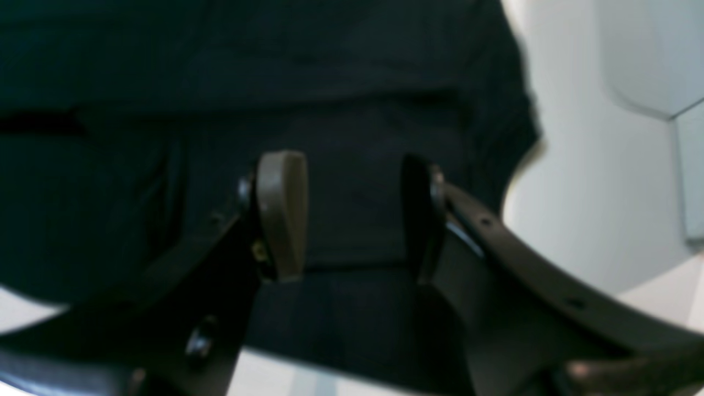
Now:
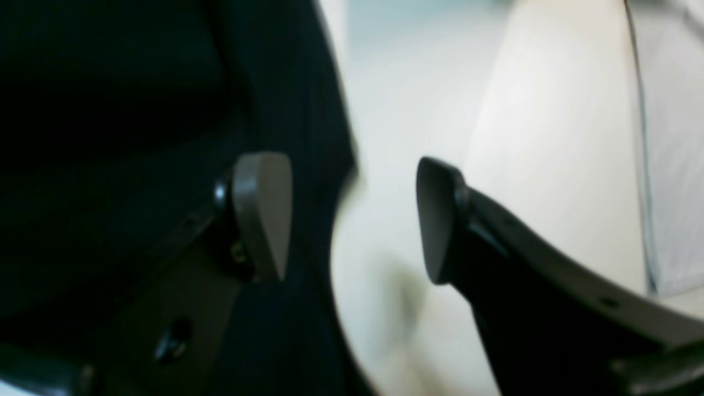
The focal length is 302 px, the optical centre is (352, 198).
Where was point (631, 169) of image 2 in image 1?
out of view
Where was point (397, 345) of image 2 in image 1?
out of view
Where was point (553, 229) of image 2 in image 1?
out of view
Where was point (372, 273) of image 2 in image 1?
out of view
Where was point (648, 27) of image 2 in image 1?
out of view
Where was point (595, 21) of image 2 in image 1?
out of view
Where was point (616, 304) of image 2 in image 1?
on the gripper
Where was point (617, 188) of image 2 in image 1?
out of view
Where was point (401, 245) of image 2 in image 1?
out of view
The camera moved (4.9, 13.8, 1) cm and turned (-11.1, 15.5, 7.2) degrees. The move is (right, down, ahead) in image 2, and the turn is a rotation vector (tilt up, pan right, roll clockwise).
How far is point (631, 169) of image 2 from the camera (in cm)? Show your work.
In image 1: out of view, so can't triangulate
Depth ~ 29.3 cm
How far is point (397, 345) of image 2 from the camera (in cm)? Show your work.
In image 1: out of view, so can't triangulate
Depth ~ 20.4 cm
